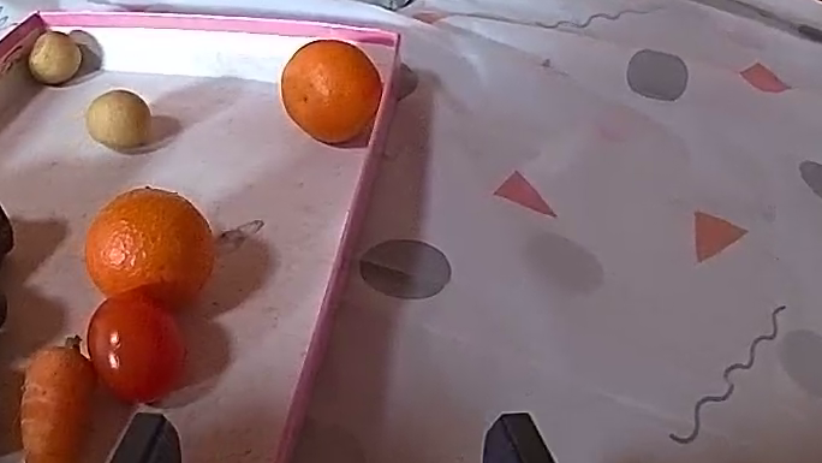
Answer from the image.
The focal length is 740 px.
Question: Does the left side of the frame lie nearer to the orange near (149, 241) than the right side does?
(A) no
(B) yes
Answer: (B) yes

Question: If the camera moved only as far as the red tomato near (136, 349) is away, would it still fall short of the small tan round fruit near (115, 116)?
(A) yes
(B) no
Answer: (A) yes

Question: In a coordinate system for this image where y increases upward, would the small tan round fruit near (115, 116) get a higher y value than the orange near (149, 241)?
(A) yes
(B) no
Answer: (A) yes

Question: With only the camera's flash lighting them and equally reflective surfaces, which should I tell someone will look dimmer, the red tomato near (136, 349) or the small tan round fruit near (115, 116)?
(A) the red tomato
(B) the small tan round fruit
Answer: (B) the small tan round fruit

Question: Cutting the print down the middle and keeping only the right piece, would you still have most of the orange near (149, 241)?
(A) yes
(B) no
Answer: (B) no

